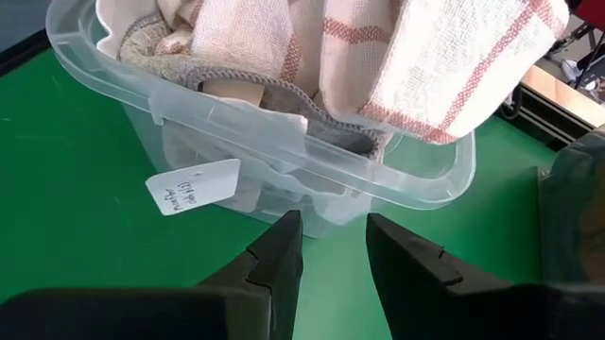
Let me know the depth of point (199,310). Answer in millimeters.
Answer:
34 millimeters
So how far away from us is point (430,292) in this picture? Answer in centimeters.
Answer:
6.3 centimeters
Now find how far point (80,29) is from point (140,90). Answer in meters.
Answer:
0.028 meters
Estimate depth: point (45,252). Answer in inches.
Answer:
7.9 inches
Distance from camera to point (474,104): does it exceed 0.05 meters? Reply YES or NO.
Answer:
YES
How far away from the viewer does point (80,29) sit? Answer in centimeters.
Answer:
11.5 centimeters
